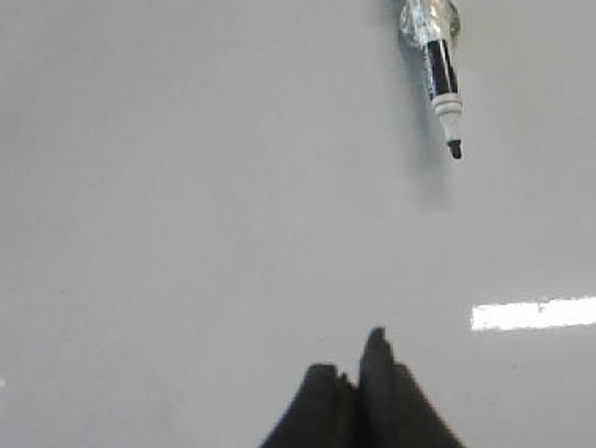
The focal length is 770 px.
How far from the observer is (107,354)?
1.273 feet

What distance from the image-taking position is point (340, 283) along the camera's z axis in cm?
37.7

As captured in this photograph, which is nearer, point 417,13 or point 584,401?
point 584,401

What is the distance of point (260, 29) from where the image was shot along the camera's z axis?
1.355 ft

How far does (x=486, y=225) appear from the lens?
1.217ft

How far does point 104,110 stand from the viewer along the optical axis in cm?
41.7

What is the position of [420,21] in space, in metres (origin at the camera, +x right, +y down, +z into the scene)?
(0.060, -0.098, 0.374)

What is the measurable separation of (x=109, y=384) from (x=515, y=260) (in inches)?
8.13

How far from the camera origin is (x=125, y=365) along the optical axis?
385 millimetres

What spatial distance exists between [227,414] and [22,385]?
10.3cm

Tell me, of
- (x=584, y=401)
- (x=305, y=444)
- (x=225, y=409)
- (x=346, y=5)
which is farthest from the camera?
(x=346, y=5)

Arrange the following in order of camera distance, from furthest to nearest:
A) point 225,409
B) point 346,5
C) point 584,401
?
point 346,5
point 225,409
point 584,401

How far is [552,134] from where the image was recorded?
0.375 meters

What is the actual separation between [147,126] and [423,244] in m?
0.157

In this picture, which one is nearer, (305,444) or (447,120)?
(305,444)

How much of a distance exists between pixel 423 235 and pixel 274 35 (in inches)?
5.23

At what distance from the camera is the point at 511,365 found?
1.164 feet

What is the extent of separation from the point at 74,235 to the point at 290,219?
0.363ft

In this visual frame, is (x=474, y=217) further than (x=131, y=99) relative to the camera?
No

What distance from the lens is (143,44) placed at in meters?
0.422

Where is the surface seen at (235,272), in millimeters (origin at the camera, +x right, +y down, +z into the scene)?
(-31, 24, 386)

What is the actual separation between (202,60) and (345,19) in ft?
0.257

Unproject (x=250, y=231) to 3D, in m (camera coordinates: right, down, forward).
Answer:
(-0.024, 0.004, 0.390)
